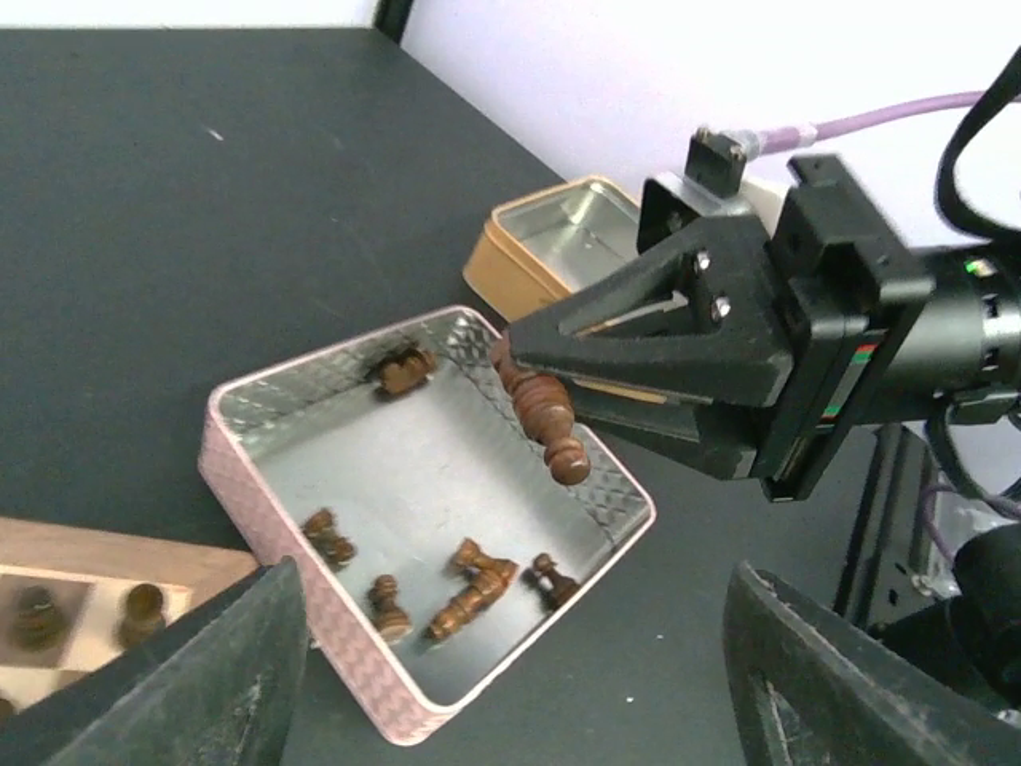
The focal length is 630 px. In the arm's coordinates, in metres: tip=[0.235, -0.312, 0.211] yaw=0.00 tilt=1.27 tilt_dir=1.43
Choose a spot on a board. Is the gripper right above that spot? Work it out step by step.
Board: at (86, 567)
Spot straight below the gripper: below the image
Gap right in the image ≈ -0.100 m
Gap up in the image ≈ 0.070 m
Image right, in the arm's axes = (cos(yaw), sin(yaw)) = (cos(0.00), sin(0.00)) = (1.000, 0.000)
Image up, in the arm's axes = (-sin(yaw), cos(yaw)) = (0.000, 1.000)
Move = gap right · image right + gap up · image up = -0.100 · (1.000, 0.000) + 0.070 · (0.000, 1.000) = (-0.100, 0.070) m
New position = tip + move = (0.235, -0.312) + (-0.100, 0.070) = (0.135, -0.242) m
Length of the move = √((-0.100)² + 0.070²) = 0.122 m
Lined up (within 0.02 m)? 0.122 ≥ 0.02, so no
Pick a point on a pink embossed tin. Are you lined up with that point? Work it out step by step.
Pink embossed tin: at (420, 471)
Spot straight below the gripper: below the image
Gap right in the image ≈ 0.026 m
Gap up in the image ≈ 0.171 m
Image right, in the arm's axes = (cos(yaw), sin(yaw)) = (cos(0.00), sin(0.00)) = (1.000, 0.000)
Image up, in the arm's axes = (-sin(yaw), cos(yaw)) = (0.000, 1.000)
Move = gap right · image right + gap up · image up = 0.026 · (1.000, 0.000) + 0.171 · (0.000, 1.000) = (0.026, 0.171) m
New position = tip + move = (0.235, -0.312) + (0.026, 0.171) = (0.261, -0.141) m
Length of the move = √(0.026² + 0.171²) = 0.173 m
Lined up (within 0.02 m)? 0.173 ≥ 0.02, so no
